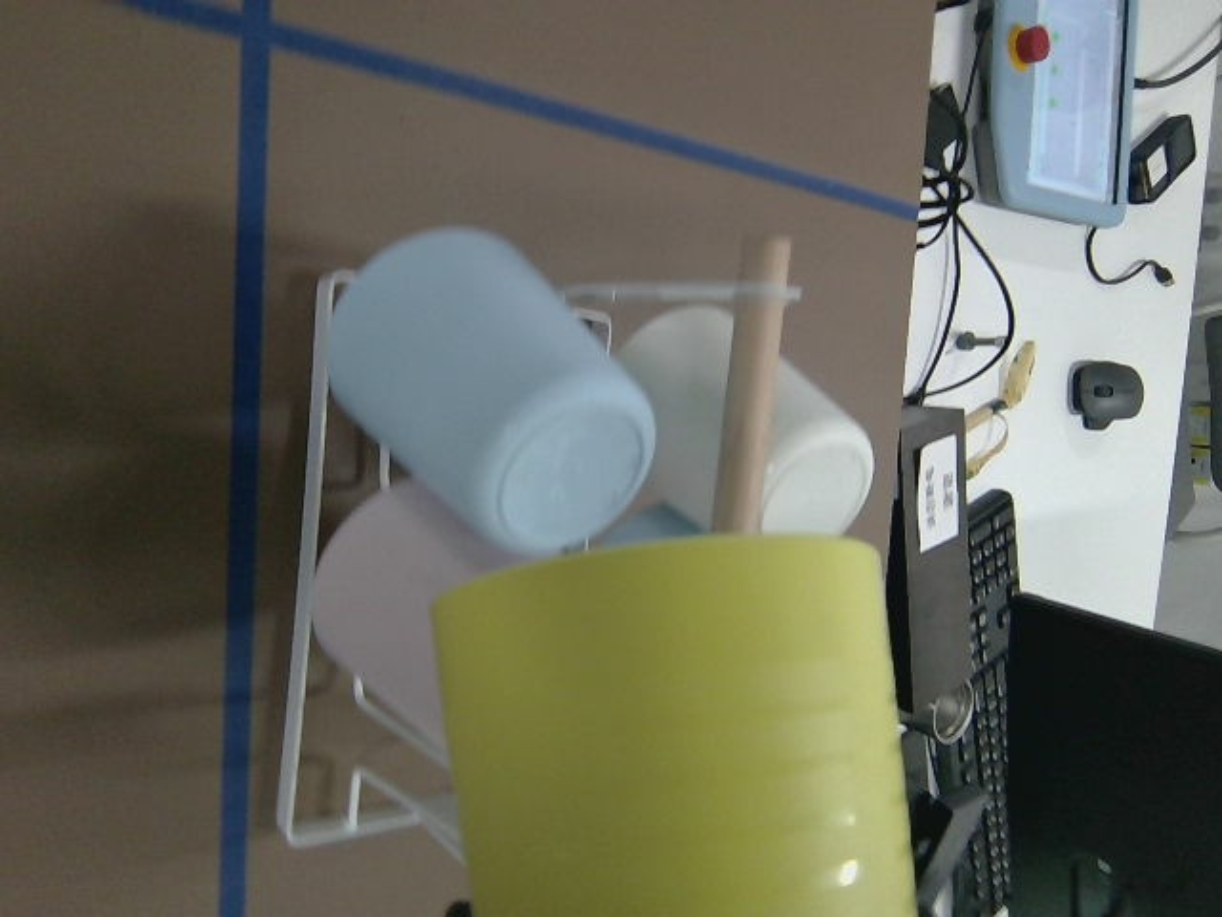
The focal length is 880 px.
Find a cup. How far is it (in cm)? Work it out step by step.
Pixel: (461, 362)
Opposite edges: (366, 266), (615, 515)
Size in the image = √((615 - 366)² + (515 - 266)²) = 352 px
Real size ≈ 10.2 cm
Distance from the camera = focal length · real size / size in the image = 880 · 10.2 / 352 = 25.5 cm
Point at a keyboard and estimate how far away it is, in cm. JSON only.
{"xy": [978, 759], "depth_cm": 83.5}
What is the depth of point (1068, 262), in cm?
86.7
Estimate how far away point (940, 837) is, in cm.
73.5
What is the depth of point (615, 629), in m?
0.114
